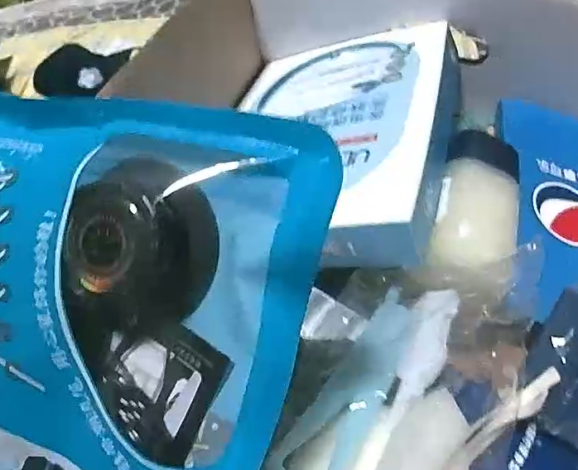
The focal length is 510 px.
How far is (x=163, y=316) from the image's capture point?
0.322ft

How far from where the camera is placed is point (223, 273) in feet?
0.317

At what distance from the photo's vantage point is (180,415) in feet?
0.303

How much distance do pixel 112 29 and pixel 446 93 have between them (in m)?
0.377

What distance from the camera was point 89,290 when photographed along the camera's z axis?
10.4 centimetres

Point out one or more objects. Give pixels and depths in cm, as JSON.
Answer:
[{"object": "white-and-blue carton", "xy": [366, 117], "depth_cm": 23.7}, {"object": "blue logo pack", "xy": [565, 183], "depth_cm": 26.1}]

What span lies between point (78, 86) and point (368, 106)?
24.9 cm

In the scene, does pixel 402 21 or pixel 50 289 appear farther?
pixel 402 21

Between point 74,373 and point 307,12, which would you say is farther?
point 307,12

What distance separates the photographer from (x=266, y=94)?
0.313m

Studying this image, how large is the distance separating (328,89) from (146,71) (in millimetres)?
101

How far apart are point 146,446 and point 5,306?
0.176 feet

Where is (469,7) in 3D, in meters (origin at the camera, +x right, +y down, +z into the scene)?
(0.117, -0.139, 0.277)

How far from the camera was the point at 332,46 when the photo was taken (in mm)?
326

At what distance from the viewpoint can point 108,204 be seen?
0.346ft

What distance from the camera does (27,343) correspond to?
107mm

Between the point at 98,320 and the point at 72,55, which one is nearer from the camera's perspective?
the point at 98,320

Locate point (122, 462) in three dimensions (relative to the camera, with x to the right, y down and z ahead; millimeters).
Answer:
(-32, 46, 91)
